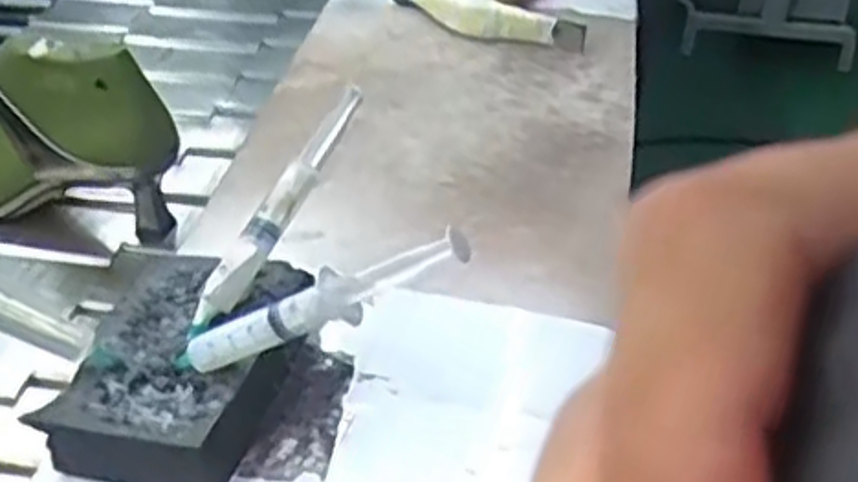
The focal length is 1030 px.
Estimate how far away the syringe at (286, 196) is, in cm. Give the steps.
Endpoints: (358, 89), (195, 333)
Actual size: about 14.2 cm
Size in the image = sqrt((358 - 195)^2 + (333 - 89)^2) = 293 px
Depth = focal length * actual size / size in the image = 1030 * 14.2 / 293 = 49.9 cm
